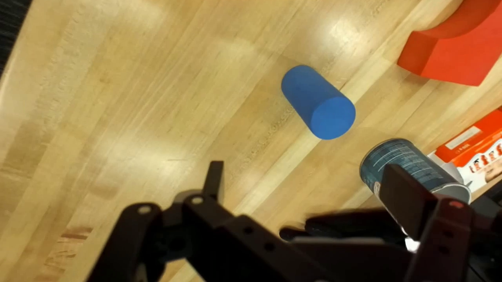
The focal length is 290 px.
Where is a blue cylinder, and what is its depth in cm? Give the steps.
Location: (319, 103)
Edges: (301, 117), (333, 85)
Apparent span = √((333 - 301)² + (117 - 85)²) = 45 px
Actual span ≈ 3.5 cm
Depth = focal length × actual span / apparent span = 290 × 3.5 / 45 = 22.6 cm
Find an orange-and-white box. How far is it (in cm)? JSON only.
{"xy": [474, 149], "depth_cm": 34.3}
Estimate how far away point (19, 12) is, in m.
0.76
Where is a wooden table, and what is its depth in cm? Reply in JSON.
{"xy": [137, 78], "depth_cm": 25.5}
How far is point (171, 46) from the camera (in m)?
0.25
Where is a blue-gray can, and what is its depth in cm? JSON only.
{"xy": [411, 160], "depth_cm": 30.9}
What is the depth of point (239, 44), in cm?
25.6
